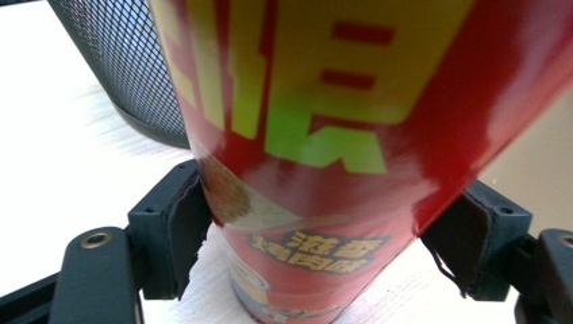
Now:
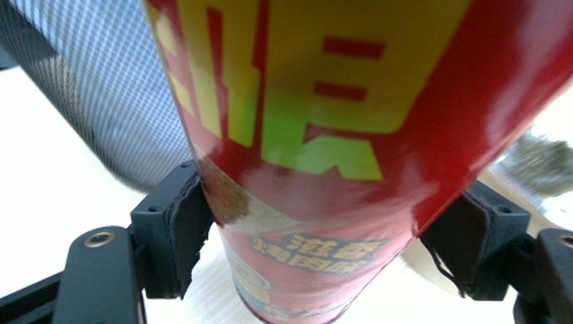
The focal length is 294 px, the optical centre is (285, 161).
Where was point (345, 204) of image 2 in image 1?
moved
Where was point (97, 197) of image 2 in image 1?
[95, 141]
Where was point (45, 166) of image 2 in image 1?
[39, 100]
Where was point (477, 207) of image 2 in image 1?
on the gripper
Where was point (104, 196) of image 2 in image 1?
[104, 141]
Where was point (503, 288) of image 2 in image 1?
on the gripper
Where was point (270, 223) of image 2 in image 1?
moved
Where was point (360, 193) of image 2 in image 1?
on the gripper
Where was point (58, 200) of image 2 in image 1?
[47, 139]
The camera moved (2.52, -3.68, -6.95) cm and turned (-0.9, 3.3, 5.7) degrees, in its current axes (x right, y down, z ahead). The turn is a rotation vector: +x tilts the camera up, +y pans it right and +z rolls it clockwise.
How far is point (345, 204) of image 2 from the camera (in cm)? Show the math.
Same point in image 1: it moved, so can't triangulate
Depth: about 5.2 cm
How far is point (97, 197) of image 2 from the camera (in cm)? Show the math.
Same point in image 1: (95, 141)
Lens distortion: small
Without the rotation = (95, 141) rotated by (0.9, -3.3, -5.7) degrees = (69, 156)
Disparity in y = 156 - 197 = -41 px
Pixels from centre = 156 - 161 = -5 px
Depth = (focal length * move down - pixels from centre * move ahead) / disparity = (294 * (-3.68) - (-5) * (-6.95)) / (-41) = (-1081.92 - 34.75) / (-41) = -1116.67 / (-41) = 27.2 cm
